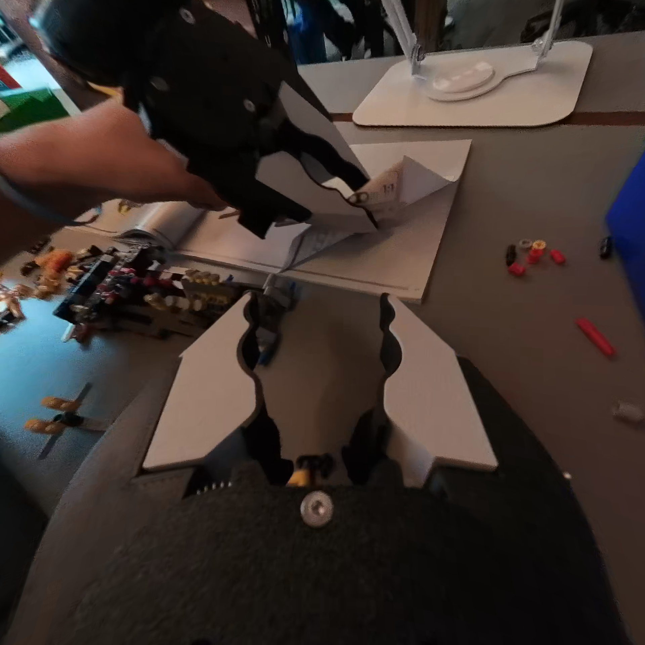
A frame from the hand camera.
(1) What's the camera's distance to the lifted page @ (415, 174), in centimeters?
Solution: about 19cm
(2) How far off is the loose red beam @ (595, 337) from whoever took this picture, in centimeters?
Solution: about 15cm
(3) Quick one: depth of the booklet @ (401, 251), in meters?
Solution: about 0.22m
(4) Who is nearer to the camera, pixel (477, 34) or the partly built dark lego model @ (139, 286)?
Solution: the partly built dark lego model @ (139, 286)
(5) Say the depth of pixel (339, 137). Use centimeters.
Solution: about 19cm
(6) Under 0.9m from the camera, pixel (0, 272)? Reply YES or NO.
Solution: YES
